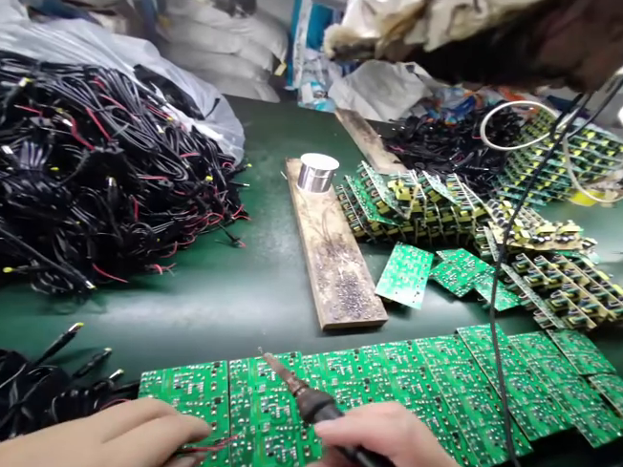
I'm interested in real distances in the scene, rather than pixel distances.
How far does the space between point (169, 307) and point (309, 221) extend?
0.246 meters

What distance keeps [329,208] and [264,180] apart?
0.168m

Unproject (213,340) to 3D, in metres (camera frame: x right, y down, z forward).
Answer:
(-0.100, 0.147, 0.310)

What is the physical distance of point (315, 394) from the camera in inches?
6.96

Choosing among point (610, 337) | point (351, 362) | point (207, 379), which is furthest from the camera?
point (610, 337)

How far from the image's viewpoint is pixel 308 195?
0.548m

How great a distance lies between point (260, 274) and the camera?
398 mm

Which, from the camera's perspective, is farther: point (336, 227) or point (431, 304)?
point (336, 227)

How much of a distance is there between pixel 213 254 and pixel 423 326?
310 millimetres

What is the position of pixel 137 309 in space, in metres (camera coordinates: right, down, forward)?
(-0.179, 0.107, 0.329)

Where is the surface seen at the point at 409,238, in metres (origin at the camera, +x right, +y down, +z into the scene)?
(0.163, 0.010, 0.483)

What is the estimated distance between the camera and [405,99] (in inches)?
90.30

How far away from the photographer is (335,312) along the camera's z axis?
335 millimetres

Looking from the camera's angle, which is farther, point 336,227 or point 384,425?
point 336,227

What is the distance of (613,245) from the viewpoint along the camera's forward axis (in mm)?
697

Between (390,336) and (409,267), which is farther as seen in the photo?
(409,267)

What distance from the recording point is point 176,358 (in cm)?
29.0

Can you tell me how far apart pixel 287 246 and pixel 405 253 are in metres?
0.180

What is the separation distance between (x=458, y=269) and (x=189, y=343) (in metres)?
0.366

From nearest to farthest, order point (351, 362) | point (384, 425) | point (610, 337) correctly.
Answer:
point (384, 425), point (351, 362), point (610, 337)

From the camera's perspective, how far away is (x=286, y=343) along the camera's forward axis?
320mm

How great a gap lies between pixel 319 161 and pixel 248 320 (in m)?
0.361

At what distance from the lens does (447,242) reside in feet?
1.690
